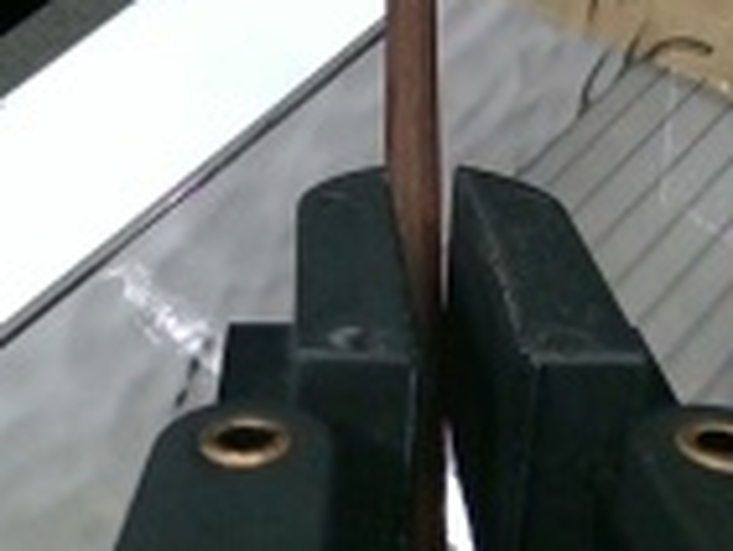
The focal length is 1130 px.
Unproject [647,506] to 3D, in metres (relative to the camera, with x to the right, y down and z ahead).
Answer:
(0.016, 0.013, 0.067)

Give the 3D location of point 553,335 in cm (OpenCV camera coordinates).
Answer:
(1.2, 0.4, 7.6)

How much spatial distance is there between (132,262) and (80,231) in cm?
10.6

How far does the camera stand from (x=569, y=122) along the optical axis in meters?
0.29

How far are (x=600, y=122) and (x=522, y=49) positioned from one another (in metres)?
0.04

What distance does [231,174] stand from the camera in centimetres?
20.8

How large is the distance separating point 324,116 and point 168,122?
11.1cm

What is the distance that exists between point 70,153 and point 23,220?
25 mm

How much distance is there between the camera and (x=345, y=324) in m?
0.08

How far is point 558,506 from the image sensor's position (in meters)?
0.08

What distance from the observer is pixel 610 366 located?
0.245ft

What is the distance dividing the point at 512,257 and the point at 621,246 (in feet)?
0.61

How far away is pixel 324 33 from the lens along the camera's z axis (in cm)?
33.2

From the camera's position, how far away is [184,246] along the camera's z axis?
208mm

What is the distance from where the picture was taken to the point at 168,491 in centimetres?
6.4

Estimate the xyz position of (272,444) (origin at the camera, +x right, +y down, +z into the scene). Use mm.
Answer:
(-6, 10, 69)

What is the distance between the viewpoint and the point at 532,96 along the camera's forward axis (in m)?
0.27
